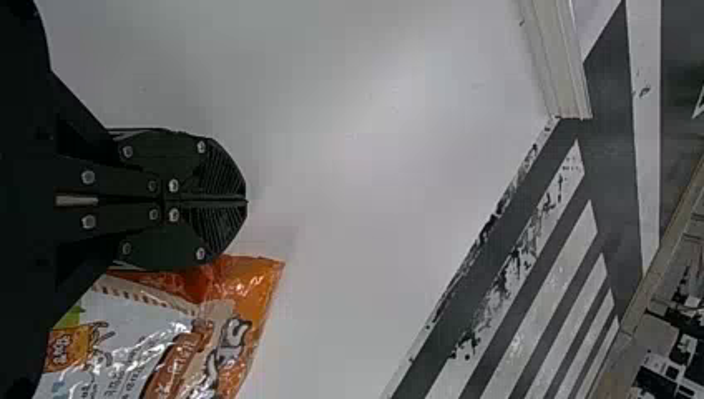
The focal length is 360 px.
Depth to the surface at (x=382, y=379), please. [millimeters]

Close to 374 mm.

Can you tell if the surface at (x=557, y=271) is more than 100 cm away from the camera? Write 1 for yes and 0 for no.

1

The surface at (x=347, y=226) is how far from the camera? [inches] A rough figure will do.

It's 11 in away.

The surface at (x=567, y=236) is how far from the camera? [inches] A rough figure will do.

108 in.

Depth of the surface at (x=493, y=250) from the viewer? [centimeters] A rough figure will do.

The depth is 205 cm.

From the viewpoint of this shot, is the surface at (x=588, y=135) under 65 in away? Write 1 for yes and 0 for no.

0

